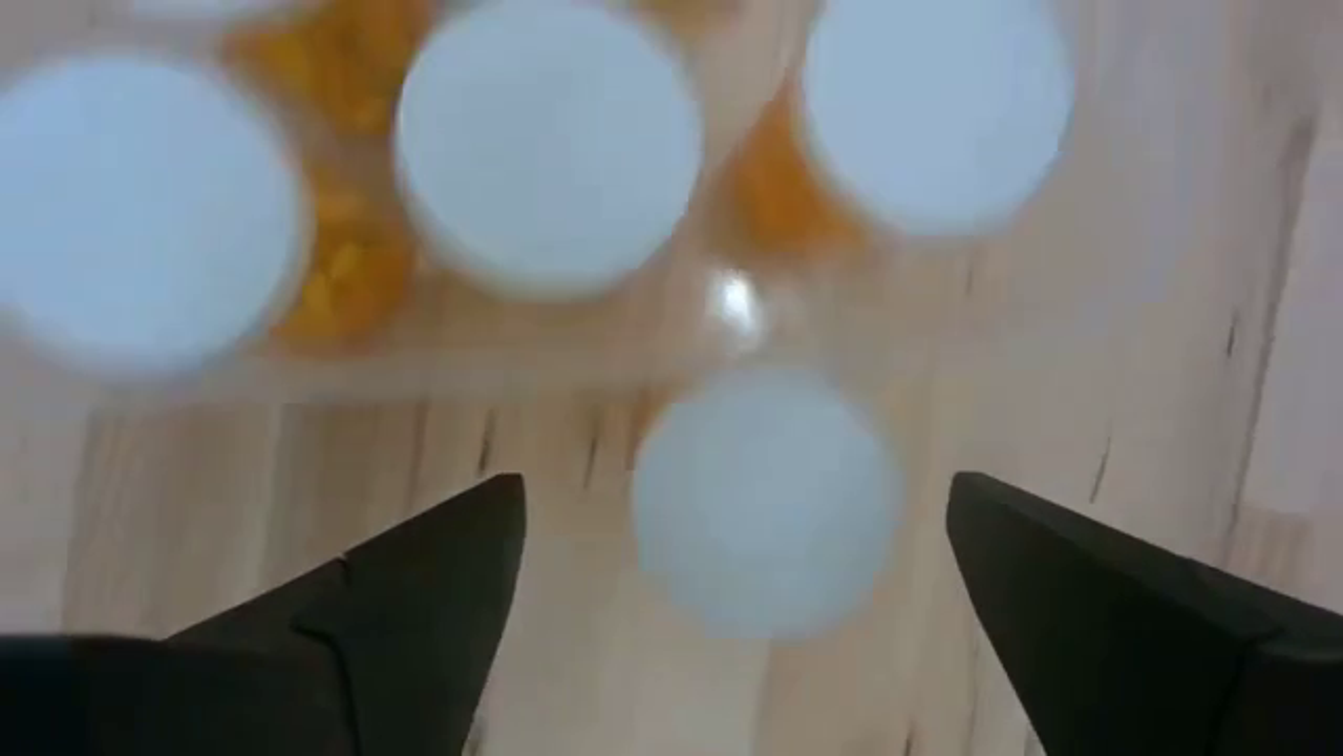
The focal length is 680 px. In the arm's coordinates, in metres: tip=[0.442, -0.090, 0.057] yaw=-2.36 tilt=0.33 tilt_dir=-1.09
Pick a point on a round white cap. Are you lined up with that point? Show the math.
Round white cap: at (766, 473)
Spot straight below the gripper: (738, 496)
Offset right in the picture ~ 0.005 m
Offset up in the picture ~ 0.004 m
Picture right, in the arm's axes = (cos(yaw), sin(yaw)) = (cos(-2.36), sin(-2.36)) = (-0.710, -0.704)
Picture up, in the arm's axes = (-sin(yaw), cos(yaw)) = (0.704, -0.710)
Move = offset right * picture right + offset up * picture up = 0.005 * (-0.710, -0.704) + 0.004 * (0.704, -0.710) = (-0.001, -0.006) m
Target = tip + move = (0.442, -0.090) + (-0.001, -0.006) = (0.441, -0.096) m
Length of the move = sqrt((-0.001)**2 + (-0.006)**2) = 0.006 m
Lined up (within 0.02 m)? 0.006 < 0.02, so yes
